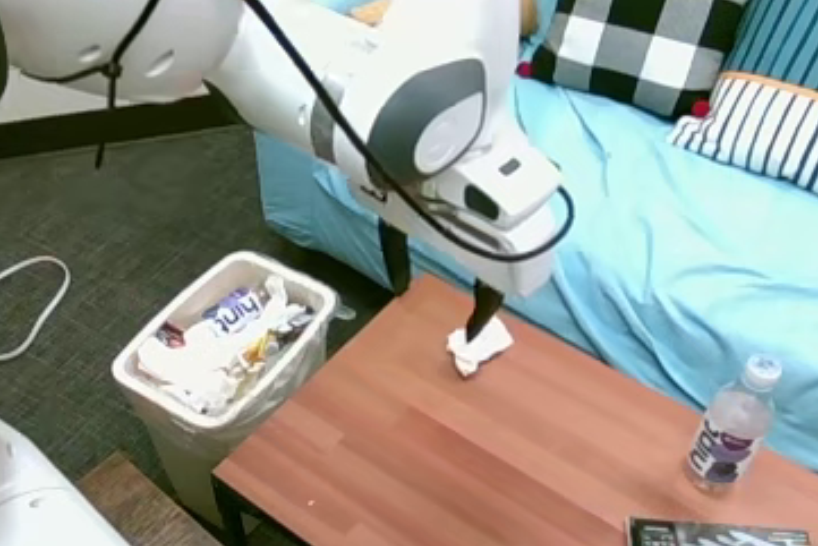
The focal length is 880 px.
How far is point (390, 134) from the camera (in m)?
0.543
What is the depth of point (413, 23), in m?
0.554
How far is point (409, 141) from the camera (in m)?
0.547
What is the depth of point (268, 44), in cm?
58.0
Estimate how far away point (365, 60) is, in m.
0.549
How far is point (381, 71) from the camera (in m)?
0.542
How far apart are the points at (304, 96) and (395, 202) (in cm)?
20.6
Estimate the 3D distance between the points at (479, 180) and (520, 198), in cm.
3.3
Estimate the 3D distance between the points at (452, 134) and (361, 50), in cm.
7.9
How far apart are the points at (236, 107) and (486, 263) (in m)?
0.236
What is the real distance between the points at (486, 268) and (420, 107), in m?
0.207
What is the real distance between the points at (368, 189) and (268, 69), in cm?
21.3
